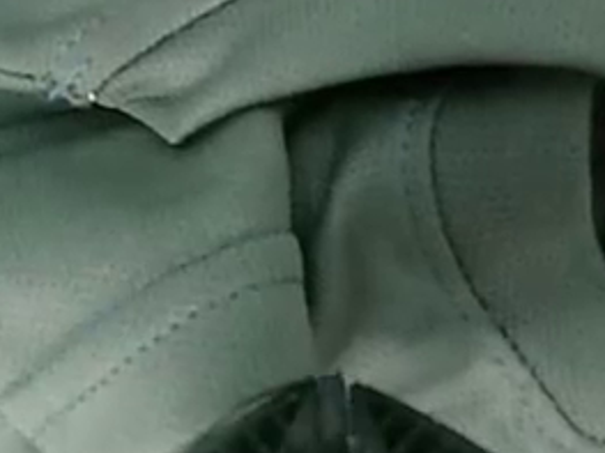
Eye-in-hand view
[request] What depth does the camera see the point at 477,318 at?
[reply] 5.3 inches
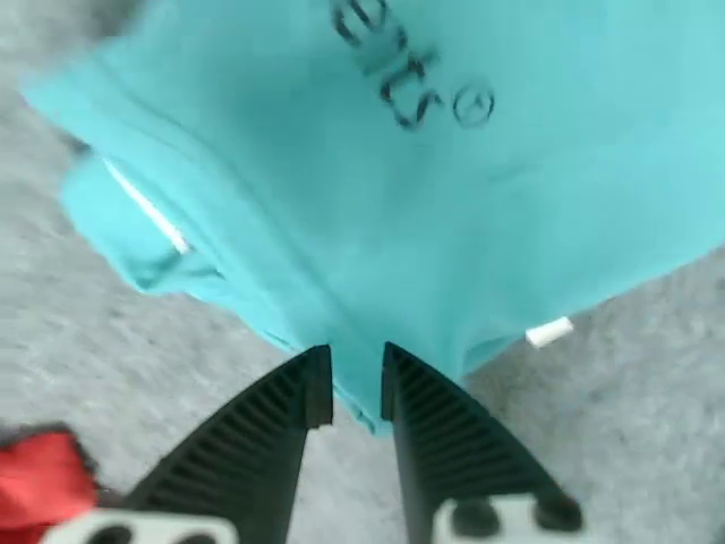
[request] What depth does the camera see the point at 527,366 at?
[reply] 7.7 inches
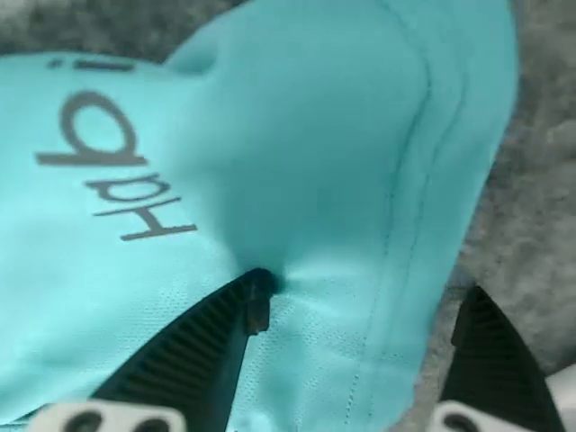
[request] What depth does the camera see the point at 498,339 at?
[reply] 3.7 inches
